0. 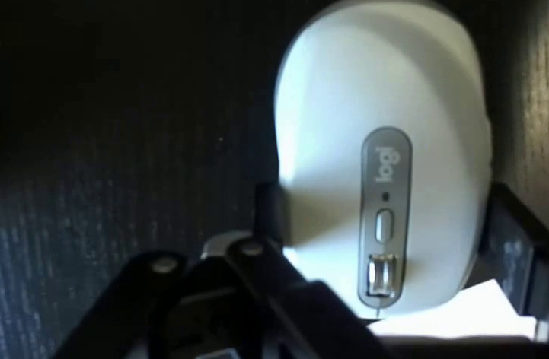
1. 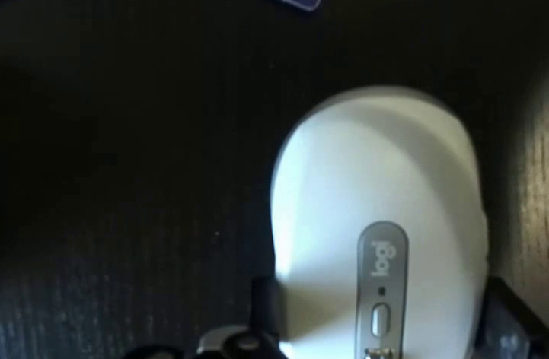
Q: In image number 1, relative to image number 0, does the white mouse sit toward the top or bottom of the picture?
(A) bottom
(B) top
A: A
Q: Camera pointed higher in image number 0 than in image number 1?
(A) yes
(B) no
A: B
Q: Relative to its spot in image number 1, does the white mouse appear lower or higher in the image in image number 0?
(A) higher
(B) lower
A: A
